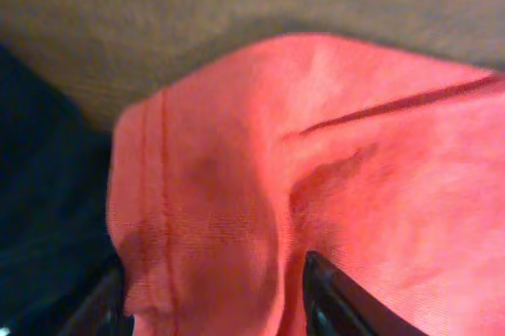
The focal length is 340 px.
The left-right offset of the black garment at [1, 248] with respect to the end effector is 6.1 cm to the left.
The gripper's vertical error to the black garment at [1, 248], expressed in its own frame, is 0.6 cm up.
